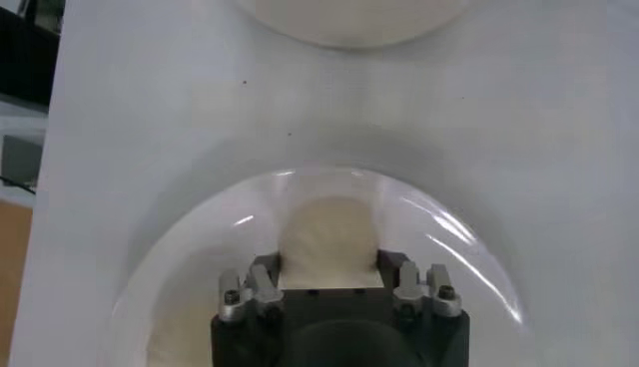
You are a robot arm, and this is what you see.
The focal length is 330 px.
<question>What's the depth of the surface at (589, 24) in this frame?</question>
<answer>12.1 inches</answer>
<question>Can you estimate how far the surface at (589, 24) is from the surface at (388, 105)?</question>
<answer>8.3 inches</answer>
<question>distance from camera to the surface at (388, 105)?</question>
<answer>11.4 inches</answer>
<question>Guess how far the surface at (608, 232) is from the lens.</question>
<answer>11.1 inches</answer>
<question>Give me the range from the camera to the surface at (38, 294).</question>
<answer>10.1 inches</answer>
